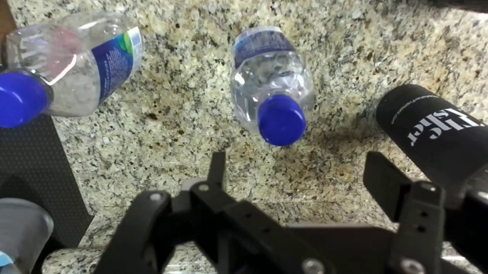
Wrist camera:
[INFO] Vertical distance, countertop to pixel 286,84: 14 cm
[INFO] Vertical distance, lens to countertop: 33 cm
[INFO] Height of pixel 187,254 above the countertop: 10 cm
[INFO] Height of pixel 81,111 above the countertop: 14 cm
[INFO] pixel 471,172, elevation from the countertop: 16 cm
